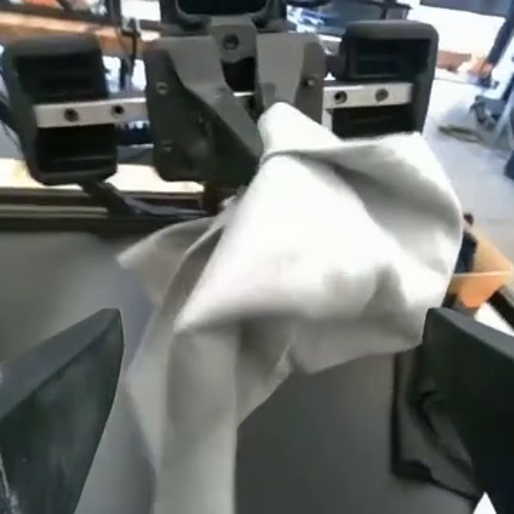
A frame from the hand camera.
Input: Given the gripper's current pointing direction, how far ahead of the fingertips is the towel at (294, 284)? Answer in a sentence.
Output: Counting only the direction the gripper points, the towel at (294, 284) is ahead of the jaw tips by 8 mm.
